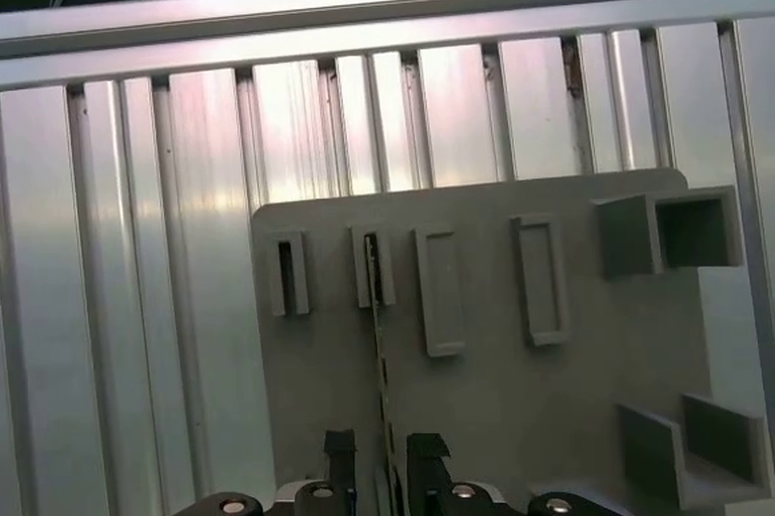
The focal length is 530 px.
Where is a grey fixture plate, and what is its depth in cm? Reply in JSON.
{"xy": [495, 416], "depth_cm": 24.1}
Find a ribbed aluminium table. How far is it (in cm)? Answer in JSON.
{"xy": [123, 323], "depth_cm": 24.6}
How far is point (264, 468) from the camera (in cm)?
24.5
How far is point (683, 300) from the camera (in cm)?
24.7
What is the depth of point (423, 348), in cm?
24.1
